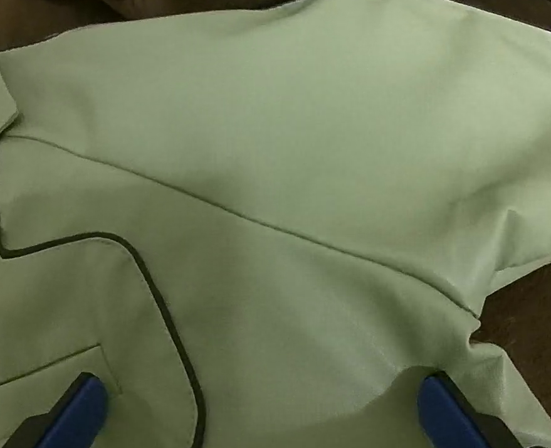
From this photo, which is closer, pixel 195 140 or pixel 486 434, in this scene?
pixel 486 434

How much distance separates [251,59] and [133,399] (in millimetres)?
137

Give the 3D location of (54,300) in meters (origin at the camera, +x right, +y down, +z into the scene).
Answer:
(-0.070, 0.023, 0.107)

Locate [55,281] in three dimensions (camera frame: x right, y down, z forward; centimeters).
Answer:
(-7.2, 1.7, 11.0)

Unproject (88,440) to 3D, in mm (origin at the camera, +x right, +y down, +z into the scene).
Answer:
(-49, 56, 81)

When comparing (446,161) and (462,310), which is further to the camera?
(446,161)

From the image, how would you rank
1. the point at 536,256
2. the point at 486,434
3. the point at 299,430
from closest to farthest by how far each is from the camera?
the point at 486,434
the point at 299,430
the point at 536,256

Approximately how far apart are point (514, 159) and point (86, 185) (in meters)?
0.170

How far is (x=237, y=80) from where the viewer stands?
0.150 metres

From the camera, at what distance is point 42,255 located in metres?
0.115

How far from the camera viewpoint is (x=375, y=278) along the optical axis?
0.357 feet

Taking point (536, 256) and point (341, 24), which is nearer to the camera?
point (536, 256)

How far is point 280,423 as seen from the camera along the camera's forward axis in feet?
0.309

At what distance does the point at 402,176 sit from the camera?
0.128m

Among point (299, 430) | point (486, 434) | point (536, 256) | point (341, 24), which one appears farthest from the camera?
point (341, 24)

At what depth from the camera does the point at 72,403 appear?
79 millimetres

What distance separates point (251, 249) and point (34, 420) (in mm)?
77

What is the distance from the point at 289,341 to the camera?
10.3cm

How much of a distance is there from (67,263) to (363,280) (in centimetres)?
9.4

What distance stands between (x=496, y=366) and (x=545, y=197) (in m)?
0.074

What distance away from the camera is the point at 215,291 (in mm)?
108

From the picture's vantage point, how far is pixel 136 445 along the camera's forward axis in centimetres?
8.9
